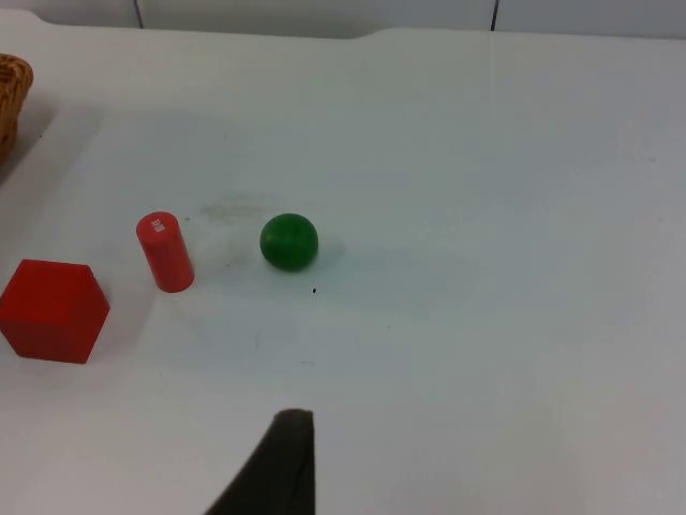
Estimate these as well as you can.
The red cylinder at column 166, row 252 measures 2.8 centimetres across.
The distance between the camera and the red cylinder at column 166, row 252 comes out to 46.1 centimetres.
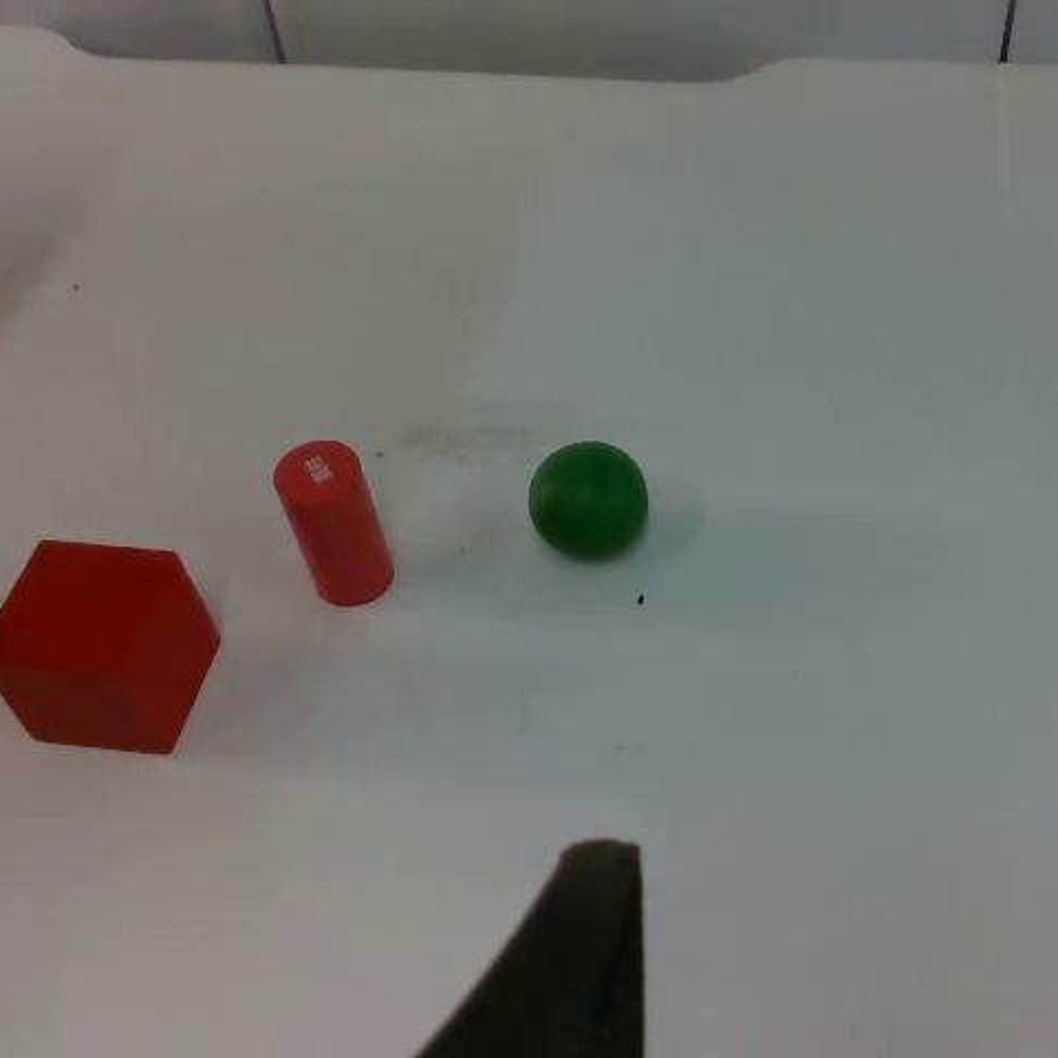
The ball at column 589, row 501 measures 4.4 centimetres across.
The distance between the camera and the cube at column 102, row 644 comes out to 42.5 centimetres.
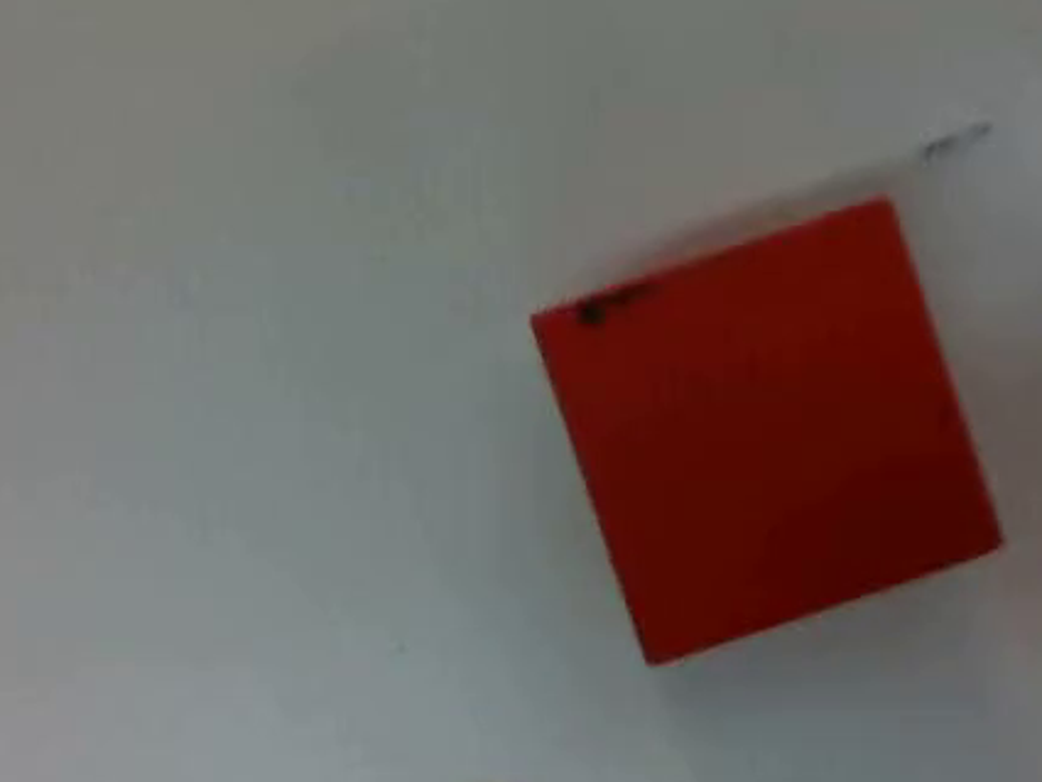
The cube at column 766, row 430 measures 4.9 centimetres across.
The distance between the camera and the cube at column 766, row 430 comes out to 19.3 centimetres.
